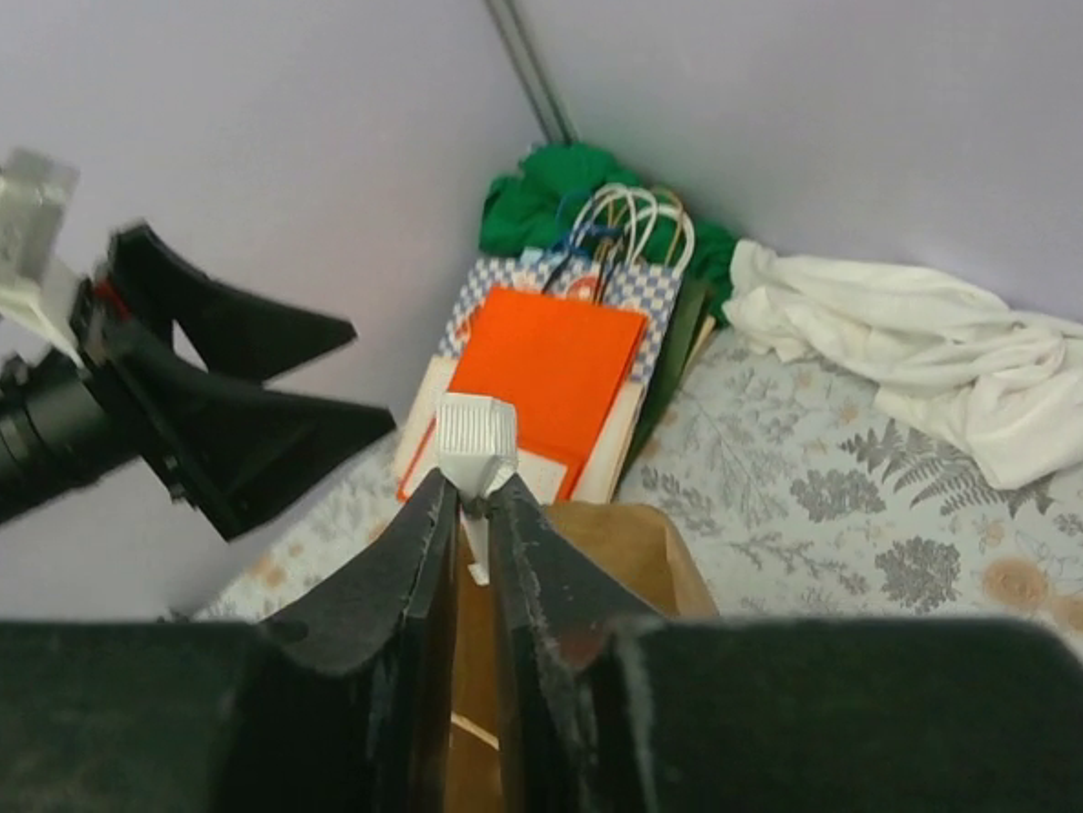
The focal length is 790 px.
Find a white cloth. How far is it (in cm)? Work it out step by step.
Pixel: (1016, 384)
Opposite edges: (921, 430), (974, 288)
Apparent size = √((974 − 921)² + (430 − 288)²) = 152 px
True size ≈ 12.6 cm
Depth = focal length × true size / apparent size = 790 × 12.6 / 152 = 65.5 cm
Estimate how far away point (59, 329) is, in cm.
28.1
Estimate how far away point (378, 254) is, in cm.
91.0
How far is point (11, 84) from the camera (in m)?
0.648
